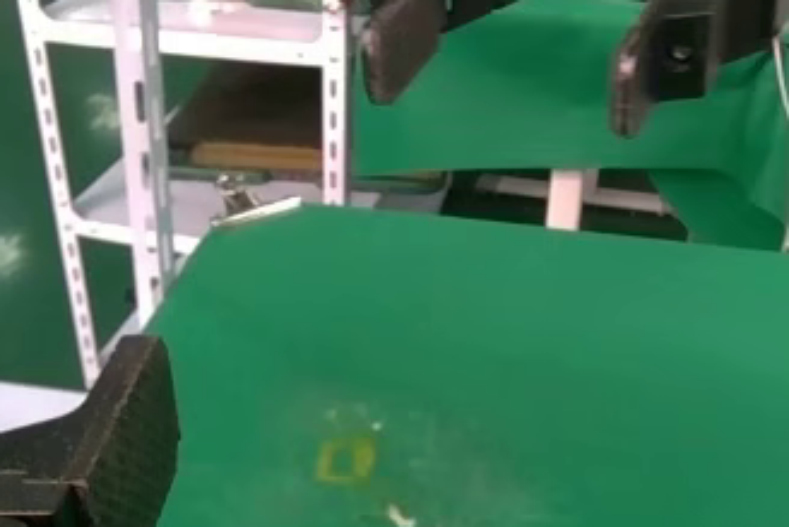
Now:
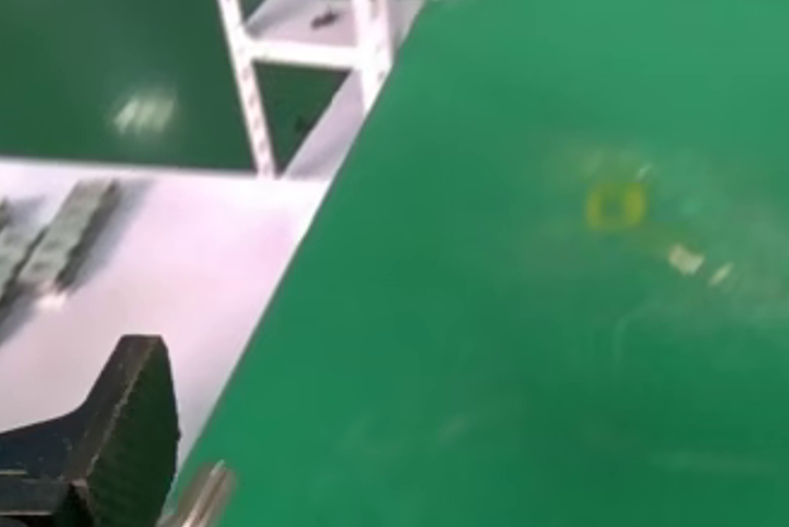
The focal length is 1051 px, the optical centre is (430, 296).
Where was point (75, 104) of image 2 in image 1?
out of view
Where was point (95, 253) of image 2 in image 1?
out of view
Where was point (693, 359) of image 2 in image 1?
out of view
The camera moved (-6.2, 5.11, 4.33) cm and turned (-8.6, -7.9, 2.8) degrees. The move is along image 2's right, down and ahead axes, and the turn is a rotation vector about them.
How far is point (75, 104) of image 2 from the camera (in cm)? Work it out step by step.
Match in image 1: out of view, so can't triangulate
Estimated depth ~ 235.6 cm
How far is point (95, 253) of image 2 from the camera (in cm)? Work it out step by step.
Match in image 1: out of view, so can't triangulate
Estimated depth ~ 76.1 cm
